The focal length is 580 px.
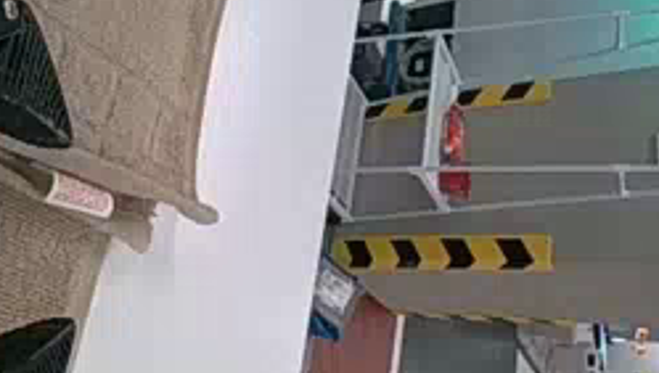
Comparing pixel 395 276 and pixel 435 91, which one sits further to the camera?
pixel 395 276

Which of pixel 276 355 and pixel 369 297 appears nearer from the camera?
pixel 276 355

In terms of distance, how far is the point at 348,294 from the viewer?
6.748 ft

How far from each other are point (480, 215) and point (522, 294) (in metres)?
0.429

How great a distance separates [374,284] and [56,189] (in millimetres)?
2296

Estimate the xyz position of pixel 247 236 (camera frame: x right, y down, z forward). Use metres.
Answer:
(-0.051, 0.031, 0.351)

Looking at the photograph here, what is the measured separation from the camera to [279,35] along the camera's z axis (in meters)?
0.403

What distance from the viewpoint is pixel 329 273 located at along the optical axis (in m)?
2.044

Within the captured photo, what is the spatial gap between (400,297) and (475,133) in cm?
78.5

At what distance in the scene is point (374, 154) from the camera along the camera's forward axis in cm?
237.6

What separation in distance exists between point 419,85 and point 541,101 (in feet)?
1.637

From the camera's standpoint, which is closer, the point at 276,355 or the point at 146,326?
the point at 146,326

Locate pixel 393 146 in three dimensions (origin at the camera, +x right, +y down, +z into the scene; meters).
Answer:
(0.248, -0.154, 2.353)

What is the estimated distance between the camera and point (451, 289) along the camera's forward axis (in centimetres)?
234.3

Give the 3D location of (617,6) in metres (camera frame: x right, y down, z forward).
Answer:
(1.051, -0.655, 2.255)

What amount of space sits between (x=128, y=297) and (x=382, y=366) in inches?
106.39

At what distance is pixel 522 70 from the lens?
2249mm

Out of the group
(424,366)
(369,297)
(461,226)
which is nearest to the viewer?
(461,226)

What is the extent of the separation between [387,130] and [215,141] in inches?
82.59

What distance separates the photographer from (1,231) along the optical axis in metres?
0.198

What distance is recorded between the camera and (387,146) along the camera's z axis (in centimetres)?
236.0

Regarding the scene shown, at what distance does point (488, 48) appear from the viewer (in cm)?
235.2

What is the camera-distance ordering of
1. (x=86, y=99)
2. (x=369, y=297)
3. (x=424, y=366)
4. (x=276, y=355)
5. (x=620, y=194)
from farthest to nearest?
(x=424, y=366) > (x=369, y=297) > (x=620, y=194) > (x=276, y=355) > (x=86, y=99)
